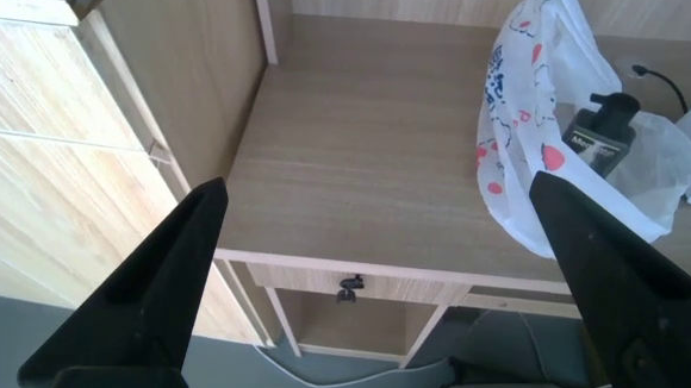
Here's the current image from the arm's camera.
Question: distance the point at (568, 144) and the point at (73, 63)
Options: 93.9 cm | 46.9 cm
Answer: 46.9 cm

Question: Guess how far the point at (434, 216) is from the lens.
Options: 23.8 cm | 46.3 cm
Answer: 46.3 cm

Question: The point at (73, 63) — depth?
Options: 14.3 cm | 29.0 cm
Answer: 29.0 cm

Question: Which sits in front relative to the camera, the point at (328, 144) or the point at (80, 292)?
Options: the point at (328, 144) | the point at (80, 292)
Answer: the point at (328, 144)

Question: What's the camera depth reading for the point at (419, 320)?
Options: 77.3 cm | 47.8 cm | 202.6 cm | 125.2 cm
Answer: 77.3 cm

Question: what depth is the point at (568, 144) at
Options: 43.8 cm | 26.7 cm | 16.3 cm | 9.9 cm
Answer: 43.8 cm

